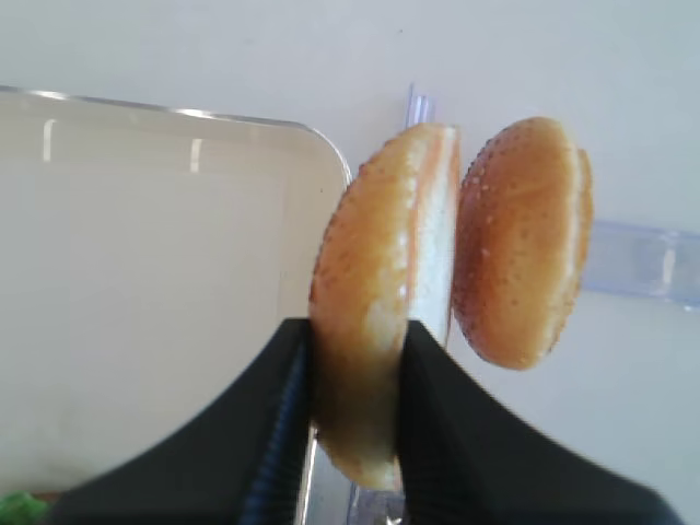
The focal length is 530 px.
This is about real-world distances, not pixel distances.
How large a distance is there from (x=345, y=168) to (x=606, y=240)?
0.130m

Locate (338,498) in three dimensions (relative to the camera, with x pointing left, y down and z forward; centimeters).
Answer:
(0.8, 13.1, 27.9)

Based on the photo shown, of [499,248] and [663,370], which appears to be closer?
[499,248]

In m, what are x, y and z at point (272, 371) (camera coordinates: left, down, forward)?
(0.014, 0.022, 0.093)

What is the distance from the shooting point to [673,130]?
0.250 meters

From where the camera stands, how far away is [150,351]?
0.277 m

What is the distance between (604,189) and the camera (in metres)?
0.256

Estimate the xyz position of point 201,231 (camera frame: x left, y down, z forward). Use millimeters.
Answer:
(77, -7, 271)

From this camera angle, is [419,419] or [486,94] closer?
[419,419]

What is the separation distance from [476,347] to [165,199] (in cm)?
16.9

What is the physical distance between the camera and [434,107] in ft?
0.851

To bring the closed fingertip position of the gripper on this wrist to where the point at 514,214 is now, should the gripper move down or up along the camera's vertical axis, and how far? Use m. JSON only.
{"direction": "up", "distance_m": 0.035}

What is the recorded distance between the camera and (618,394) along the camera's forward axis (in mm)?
264

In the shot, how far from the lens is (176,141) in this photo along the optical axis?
0.877ft

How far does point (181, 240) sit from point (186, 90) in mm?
74

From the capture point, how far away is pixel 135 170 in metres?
0.270

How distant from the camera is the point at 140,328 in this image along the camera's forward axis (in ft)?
0.908

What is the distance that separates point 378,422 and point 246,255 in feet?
0.572

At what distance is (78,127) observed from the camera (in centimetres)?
26.9

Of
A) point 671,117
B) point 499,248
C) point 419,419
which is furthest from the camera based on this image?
point 671,117

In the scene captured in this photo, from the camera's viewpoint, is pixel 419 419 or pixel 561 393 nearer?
pixel 419 419

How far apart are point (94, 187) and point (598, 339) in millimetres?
262

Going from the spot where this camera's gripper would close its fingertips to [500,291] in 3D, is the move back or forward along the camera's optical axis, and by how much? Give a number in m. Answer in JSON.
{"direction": "forward", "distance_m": 0.051}

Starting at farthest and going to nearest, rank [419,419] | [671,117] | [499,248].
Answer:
1. [671,117]
2. [499,248]
3. [419,419]

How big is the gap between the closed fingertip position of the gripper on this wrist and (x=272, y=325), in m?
0.157

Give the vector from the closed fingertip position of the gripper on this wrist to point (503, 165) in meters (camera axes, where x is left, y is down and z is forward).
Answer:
(-0.052, -0.053, 0.060)

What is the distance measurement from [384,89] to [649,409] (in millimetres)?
203
